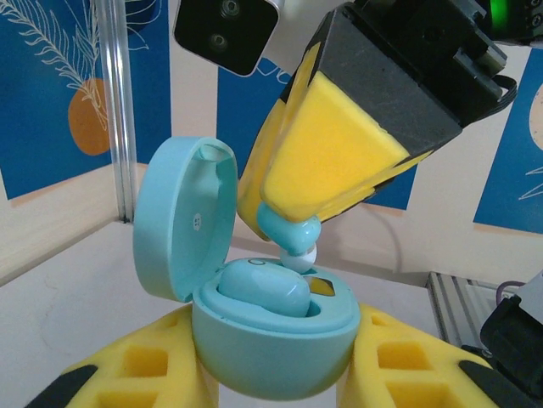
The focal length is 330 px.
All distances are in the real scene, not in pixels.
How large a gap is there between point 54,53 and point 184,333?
704mm

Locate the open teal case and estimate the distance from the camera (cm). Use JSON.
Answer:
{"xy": [273, 357], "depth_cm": 6.7}

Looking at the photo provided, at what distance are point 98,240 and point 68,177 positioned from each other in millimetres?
145

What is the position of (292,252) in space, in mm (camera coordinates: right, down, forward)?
(6, 15, 101)

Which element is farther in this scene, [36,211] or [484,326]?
[36,211]

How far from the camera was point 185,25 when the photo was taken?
0.490ft

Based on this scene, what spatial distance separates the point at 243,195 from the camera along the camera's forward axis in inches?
4.71

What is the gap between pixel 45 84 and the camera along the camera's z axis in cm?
59.0

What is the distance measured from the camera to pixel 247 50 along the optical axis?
15.3 cm

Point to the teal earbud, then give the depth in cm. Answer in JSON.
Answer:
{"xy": [287, 231], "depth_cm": 9.7}

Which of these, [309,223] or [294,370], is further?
[309,223]

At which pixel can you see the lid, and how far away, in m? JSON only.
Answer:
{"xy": [181, 223], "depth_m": 0.095}

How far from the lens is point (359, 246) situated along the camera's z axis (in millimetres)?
722

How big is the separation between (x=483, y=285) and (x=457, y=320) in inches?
6.00

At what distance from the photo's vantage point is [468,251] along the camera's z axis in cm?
66.1

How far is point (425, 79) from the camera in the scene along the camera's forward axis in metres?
0.121

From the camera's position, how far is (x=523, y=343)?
338 mm

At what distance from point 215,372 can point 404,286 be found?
63.7 cm

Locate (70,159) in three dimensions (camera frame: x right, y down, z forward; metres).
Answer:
(-0.408, -0.087, 0.670)

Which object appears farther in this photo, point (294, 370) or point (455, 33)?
point (455, 33)
